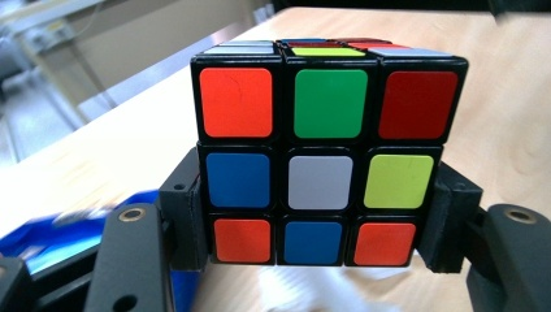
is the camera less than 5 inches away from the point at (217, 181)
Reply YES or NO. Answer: YES.
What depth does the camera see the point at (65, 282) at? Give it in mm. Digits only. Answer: 61
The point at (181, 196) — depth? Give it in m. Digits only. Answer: 0.070
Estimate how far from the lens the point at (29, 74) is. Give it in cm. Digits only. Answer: 287.0
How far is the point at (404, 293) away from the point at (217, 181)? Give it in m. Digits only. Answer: 0.141
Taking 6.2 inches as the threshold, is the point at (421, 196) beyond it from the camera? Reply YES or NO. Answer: NO.
